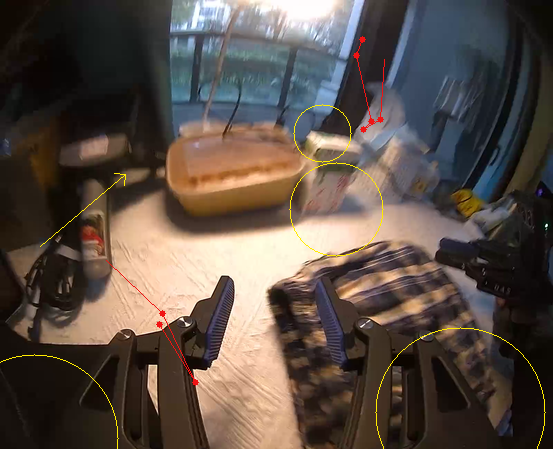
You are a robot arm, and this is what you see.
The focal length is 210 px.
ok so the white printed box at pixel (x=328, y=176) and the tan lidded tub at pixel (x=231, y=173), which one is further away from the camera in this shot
The white printed box.
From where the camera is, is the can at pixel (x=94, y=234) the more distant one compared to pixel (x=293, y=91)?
No.
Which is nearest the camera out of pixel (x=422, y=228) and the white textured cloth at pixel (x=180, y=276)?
The white textured cloth at pixel (x=180, y=276).
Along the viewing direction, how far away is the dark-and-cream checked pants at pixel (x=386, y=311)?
About 15.4 cm.
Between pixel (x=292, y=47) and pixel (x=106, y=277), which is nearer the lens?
Pixel (x=106, y=277).
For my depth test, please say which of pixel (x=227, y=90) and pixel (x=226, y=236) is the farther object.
Pixel (x=227, y=90).
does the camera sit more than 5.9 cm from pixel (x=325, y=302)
Yes.
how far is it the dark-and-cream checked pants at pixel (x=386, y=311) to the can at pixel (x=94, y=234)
About 27.6 cm.
